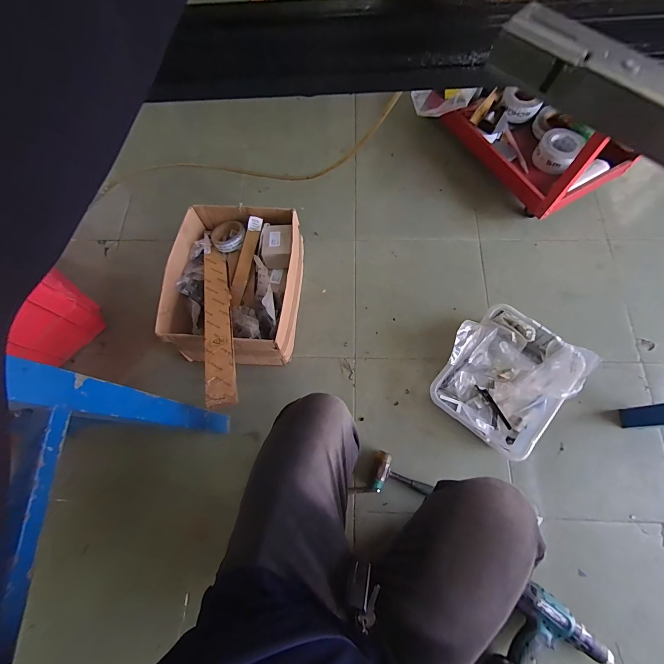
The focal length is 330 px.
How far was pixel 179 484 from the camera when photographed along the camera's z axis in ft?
3.293

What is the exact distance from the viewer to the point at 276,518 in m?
0.515

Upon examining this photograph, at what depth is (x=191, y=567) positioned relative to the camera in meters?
0.988

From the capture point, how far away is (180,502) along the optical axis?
100.6 cm

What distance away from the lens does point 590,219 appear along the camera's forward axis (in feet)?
3.619

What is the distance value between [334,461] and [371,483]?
32.2 cm

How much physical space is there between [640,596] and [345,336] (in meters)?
0.941

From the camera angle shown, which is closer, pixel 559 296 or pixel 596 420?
pixel 596 420

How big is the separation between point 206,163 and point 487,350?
1298 mm

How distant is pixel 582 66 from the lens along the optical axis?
13.9 centimetres

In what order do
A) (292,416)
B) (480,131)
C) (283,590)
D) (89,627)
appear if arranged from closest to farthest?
(283,590) → (292,416) → (89,627) → (480,131)

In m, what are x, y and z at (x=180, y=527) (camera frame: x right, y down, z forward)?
(-0.461, 0.597, 1.001)

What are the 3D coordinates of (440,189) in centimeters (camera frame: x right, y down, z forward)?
(38.4, -50.0, 117.7)

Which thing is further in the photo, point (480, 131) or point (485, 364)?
point (480, 131)

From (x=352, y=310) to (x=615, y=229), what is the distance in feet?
3.021

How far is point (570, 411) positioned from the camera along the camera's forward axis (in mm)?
952

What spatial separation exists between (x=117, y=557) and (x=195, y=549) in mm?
205

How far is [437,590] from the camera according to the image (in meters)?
0.422

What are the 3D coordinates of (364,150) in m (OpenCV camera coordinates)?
(0.122, -0.676, 1.247)

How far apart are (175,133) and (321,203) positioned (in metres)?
0.635

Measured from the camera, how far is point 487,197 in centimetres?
114.6

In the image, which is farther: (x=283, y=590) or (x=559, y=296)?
(x=559, y=296)

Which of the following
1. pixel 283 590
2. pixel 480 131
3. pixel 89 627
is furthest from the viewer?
pixel 480 131
